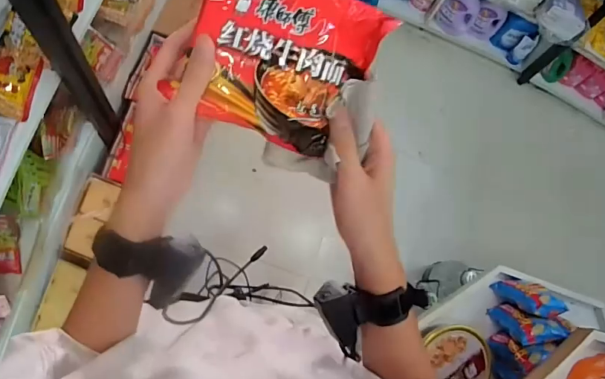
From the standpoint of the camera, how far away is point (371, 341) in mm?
450

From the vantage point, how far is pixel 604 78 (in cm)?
184.8

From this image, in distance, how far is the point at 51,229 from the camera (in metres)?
1.06

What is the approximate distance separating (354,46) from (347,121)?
64 millimetres

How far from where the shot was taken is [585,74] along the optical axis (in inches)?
72.55

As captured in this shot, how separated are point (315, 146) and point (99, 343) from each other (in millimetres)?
264

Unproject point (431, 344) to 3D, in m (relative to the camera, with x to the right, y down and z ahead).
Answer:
(0.345, 0.393, 1.103)

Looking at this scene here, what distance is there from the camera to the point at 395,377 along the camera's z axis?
436 millimetres

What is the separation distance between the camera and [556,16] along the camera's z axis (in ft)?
4.90

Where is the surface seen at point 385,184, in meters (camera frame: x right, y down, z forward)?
(0.074, -0.004, 0.403)

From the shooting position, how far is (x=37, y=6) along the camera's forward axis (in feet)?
2.13

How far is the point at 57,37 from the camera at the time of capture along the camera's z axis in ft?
2.46

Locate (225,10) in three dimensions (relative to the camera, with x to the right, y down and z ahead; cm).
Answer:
(-5.6, -13.9, 33.4)

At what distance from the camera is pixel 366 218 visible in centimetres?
40.2
